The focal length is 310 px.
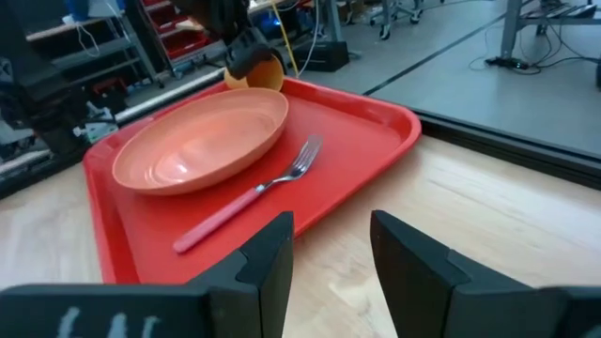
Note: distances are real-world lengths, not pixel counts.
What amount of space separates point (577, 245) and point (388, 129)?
0.209 metres

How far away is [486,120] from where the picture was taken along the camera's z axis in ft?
5.788

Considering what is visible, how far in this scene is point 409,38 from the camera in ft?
10.486

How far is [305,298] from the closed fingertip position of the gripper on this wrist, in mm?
137

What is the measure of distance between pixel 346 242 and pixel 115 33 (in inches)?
158.39

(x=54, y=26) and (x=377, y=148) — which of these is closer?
(x=377, y=148)

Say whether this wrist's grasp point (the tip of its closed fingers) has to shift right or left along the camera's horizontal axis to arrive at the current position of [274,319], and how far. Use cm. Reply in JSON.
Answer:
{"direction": "left", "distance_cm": 1.7}

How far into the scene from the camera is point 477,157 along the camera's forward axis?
297mm

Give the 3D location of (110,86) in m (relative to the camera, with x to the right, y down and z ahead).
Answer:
(-2.163, -0.951, 3.402)

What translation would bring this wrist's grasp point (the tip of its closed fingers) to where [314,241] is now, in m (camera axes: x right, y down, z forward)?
(0.000, 0.043, 0.154)

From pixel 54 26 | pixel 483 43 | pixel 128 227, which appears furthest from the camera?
pixel 54 26

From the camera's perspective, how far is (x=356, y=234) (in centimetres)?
25.9

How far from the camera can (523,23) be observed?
219.0 centimetres

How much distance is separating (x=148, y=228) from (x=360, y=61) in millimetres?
3021

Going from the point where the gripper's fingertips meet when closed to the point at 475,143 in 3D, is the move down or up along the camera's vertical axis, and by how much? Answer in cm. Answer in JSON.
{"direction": "up", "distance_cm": 4.6}

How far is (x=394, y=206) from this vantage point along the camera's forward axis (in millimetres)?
273

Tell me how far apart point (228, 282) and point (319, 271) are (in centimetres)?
19.0

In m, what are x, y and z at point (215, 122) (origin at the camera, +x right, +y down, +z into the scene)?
(-0.137, -0.077, 0.483)

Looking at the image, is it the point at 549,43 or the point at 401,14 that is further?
the point at 401,14

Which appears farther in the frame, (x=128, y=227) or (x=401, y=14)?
(x=401, y=14)

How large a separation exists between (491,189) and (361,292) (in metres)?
0.149

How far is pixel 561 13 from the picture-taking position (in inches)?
80.60

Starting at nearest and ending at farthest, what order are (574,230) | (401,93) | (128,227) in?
1. (574,230)
2. (128,227)
3. (401,93)

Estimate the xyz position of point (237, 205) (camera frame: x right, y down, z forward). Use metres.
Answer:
(-0.066, 0.035, 0.309)

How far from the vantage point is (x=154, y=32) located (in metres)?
3.451

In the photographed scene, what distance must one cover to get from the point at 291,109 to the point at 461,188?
11.30 inches

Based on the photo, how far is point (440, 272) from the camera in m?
0.063
